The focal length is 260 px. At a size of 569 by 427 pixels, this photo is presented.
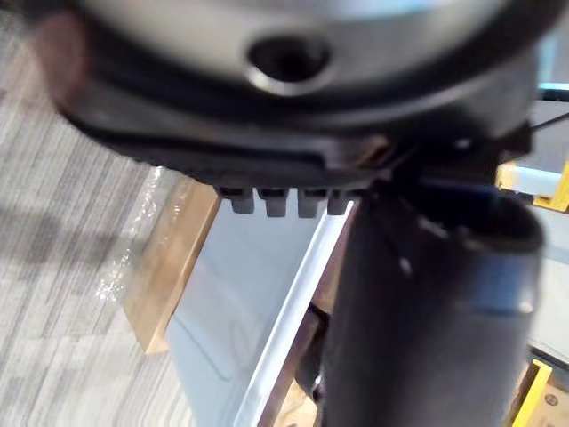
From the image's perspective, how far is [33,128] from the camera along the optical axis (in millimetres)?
518

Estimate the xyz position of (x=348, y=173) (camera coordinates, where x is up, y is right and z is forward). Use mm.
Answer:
(13, 12, 64)

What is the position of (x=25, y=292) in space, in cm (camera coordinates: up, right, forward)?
(-14.5, -62.4, 60.7)

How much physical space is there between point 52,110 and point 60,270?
1.198ft

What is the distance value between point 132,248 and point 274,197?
2.534 feet

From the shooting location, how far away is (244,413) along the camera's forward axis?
0.384 meters

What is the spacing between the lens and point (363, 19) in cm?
4.1

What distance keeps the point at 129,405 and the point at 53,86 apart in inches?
48.69

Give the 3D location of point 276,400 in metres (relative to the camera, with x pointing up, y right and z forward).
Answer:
(-0.254, -0.030, 0.397)

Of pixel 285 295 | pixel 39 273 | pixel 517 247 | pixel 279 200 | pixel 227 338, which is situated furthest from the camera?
pixel 39 273

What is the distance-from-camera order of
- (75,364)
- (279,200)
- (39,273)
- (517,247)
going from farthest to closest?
(75,364) > (39,273) > (279,200) > (517,247)

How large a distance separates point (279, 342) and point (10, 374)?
0.771 m

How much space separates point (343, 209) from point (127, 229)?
0.760 m

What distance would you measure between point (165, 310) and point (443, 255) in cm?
69.6

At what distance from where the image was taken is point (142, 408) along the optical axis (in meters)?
0.993

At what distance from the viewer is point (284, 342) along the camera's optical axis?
1.201 feet

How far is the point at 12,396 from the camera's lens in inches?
26.01

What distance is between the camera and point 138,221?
727mm

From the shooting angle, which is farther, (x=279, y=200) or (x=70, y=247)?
(x=70, y=247)

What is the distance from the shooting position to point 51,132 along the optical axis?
53.9 cm

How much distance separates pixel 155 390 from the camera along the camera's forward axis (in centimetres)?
100.7

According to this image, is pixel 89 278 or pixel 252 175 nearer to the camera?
pixel 252 175

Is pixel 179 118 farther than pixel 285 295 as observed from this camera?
No
